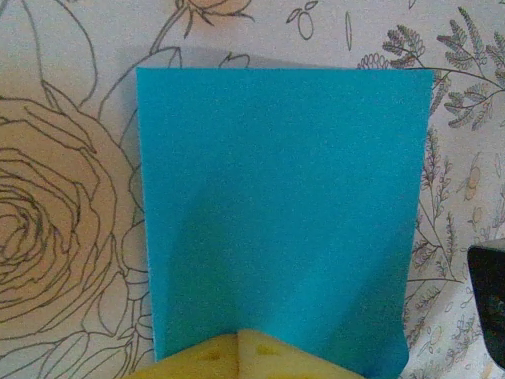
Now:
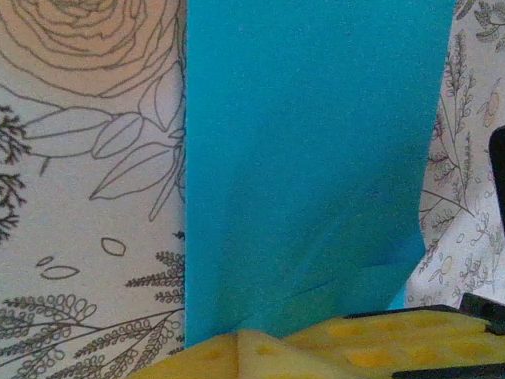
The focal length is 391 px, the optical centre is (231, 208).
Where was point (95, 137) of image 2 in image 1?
[39, 367]
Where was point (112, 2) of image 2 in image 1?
[41, 247]
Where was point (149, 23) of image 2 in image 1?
[83, 250]
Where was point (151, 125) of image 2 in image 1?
[98, 336]
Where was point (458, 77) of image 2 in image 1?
[432, 168]
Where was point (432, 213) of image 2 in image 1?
[415, 297]
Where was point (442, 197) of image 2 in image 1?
[425, 279]
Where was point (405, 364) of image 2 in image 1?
out of view
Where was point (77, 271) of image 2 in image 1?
out of view
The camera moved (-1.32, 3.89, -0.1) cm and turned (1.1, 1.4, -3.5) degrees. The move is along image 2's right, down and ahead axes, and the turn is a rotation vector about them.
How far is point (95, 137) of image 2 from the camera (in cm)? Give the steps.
Same point in image 1: (39, 367)
Lens distortion: small
Without the rotation = (39, 367) rotated by (-1.1, -1.4, 3.5) degrees = (16, 365)
Disparity in y = 365 - 137 = 228 px
Pixels from centre = 365 - 208 = 157 px
Depth = (focal length * move down - pixels from centre * move ahead) / disparity = (391 * 3.89 - 157 * (-0.1)) / 228 = (1520.99 - (-15.7)) / 228 = 1536.69 / 228 = 6.7 cm
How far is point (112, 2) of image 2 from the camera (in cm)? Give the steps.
Same point in image 1: (41, 247)
Lens distortion: small
Without the rotation = (41, 247) rotated by (-1.1, -1.4, 3.5) degrees = (26, 243)
Disparity in y = 243 - 2 = 241 px
Pixels from centre = 243 - 208 = 35 px
Depth = (focal length * move down - pixels from centre * move ahead) / disparity = (391 * 3.89 - 35 * (-0.1)) / 241 = (1520.99 - (-3.5)) / 241 = 1524.49 / 241 = 6.3 cm
